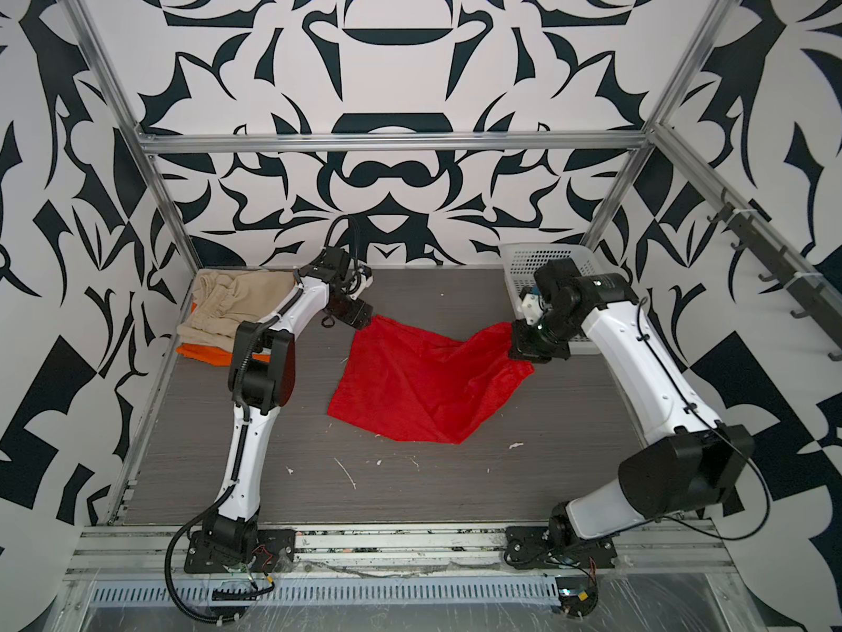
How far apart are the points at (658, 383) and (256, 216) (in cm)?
101.6
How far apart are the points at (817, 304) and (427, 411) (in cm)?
65.5
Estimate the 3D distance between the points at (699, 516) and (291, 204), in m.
1.191
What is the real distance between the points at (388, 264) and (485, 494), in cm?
71.7
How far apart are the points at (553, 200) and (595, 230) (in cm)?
16.7
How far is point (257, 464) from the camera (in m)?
0.651
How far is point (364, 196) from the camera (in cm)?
110.1
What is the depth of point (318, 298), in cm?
76.4
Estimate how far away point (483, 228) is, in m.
1.196
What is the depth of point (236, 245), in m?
1.215
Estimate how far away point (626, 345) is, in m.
0.502
